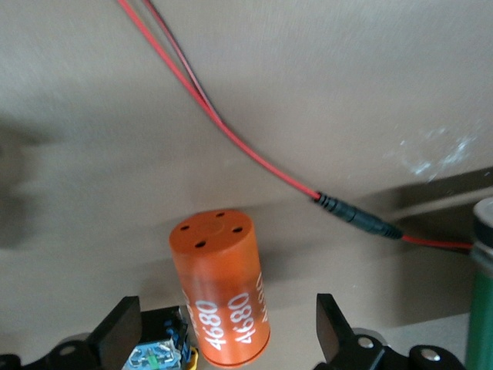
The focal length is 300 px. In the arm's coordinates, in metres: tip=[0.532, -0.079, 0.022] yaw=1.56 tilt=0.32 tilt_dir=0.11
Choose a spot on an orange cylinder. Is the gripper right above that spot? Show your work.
Orange cylinder: at (223, 290)
Where the gripper would land: (230, 301)
Gap right in the picture ≈ -0.002 m
Gap up in the picture ≈ 0.017 m
Picture right, in the arm's axes = (cos(yaw), sin(yaw)) = (cos(1.56), sin(1.56)) = (0.011, 1.000)
Picture up, in the arm's axes = (-sin(yaw), cos(yaw)) = (-1.000, 0.011)
Move = gap right × picture right + gap up × picture up = -0.002 × (0.011, 1.000) + 0.017 × (-1.000, 0.011) = (-0.017, -0.002) m
Target = tip + move = (0.532, -0.079) + (-0.017, -0.002) = (0.515, -0.081) m
Length of the move = √((-0.017)² + (-0.002)²) = 0.017 m
Lined up (within 0.02 m)? 0.017 < 0.02, so yes
